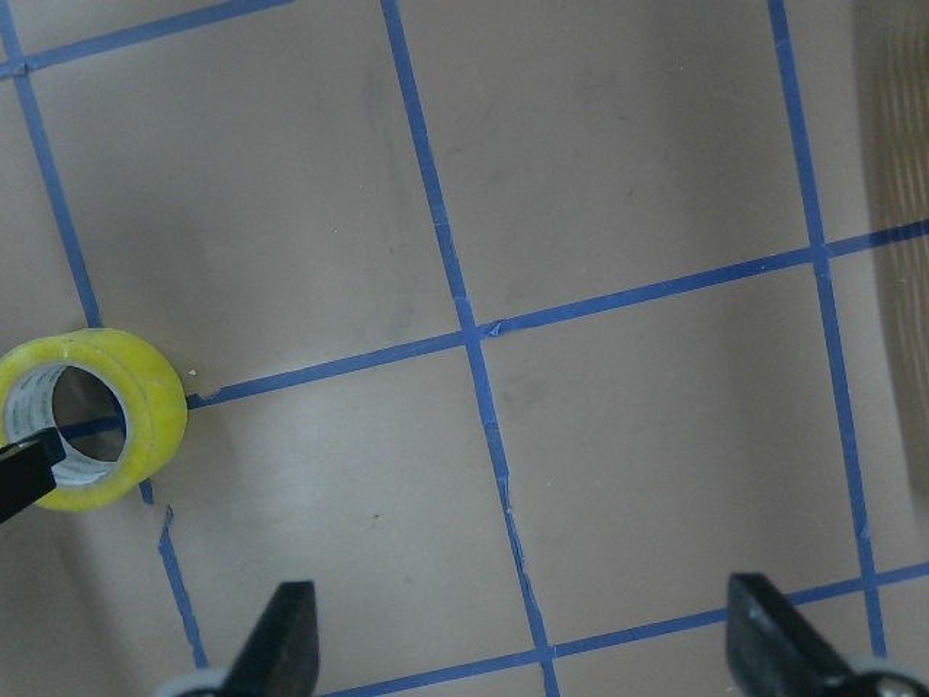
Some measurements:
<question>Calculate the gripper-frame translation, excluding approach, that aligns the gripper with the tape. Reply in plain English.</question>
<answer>To point right at the tape, I need to shift 0.224 meters left and 0.025 meters up.</answer>
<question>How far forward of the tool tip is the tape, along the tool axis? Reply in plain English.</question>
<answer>The axial distance from the jaws to the tape is 0.260 meters.</answer>
